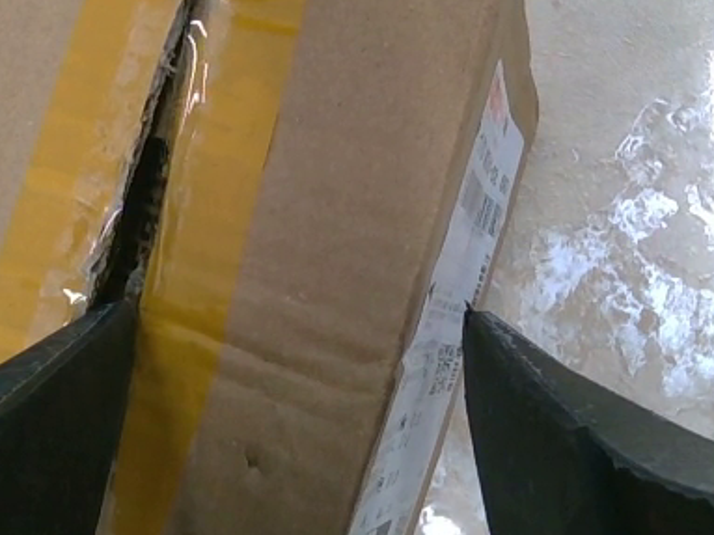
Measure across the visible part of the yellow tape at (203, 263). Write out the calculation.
Real span: about 1.7 cm
Edges: (154, 251), (238, 272)
Span in the image = sqrt((238 - 154)^2 + (272 - 251)^2) = 87 px
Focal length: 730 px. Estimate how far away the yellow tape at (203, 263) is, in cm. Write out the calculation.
Depth = focal length * real span / span in the image = 730 * 1.7 / 87 = 14.3 cm
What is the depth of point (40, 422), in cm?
10.0
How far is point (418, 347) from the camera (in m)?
0.136
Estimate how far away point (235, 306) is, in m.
0.134
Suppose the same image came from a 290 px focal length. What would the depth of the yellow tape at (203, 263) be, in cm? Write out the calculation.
Depth = focal length * real span / span in the image = 290 * 1.7 / 87 = 5.7 cm
